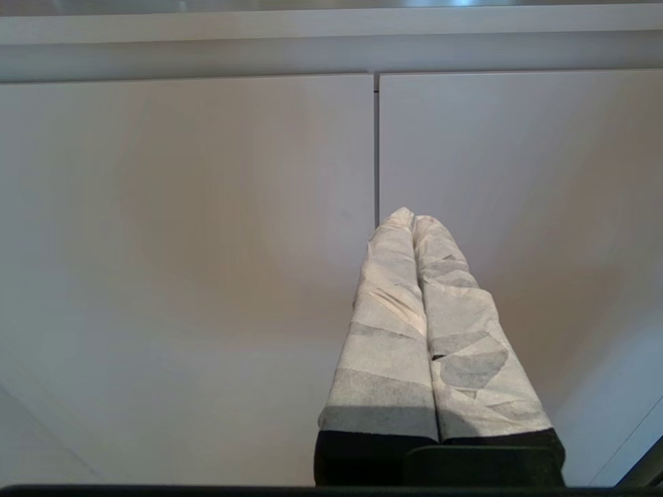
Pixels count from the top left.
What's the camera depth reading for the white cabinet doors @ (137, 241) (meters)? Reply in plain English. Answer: 0.447 metres, roughly.
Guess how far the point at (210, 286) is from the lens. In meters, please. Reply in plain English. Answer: It's roughly 0.478 metres from the lens.
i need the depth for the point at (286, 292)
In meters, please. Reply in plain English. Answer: That's 0.469 metres.
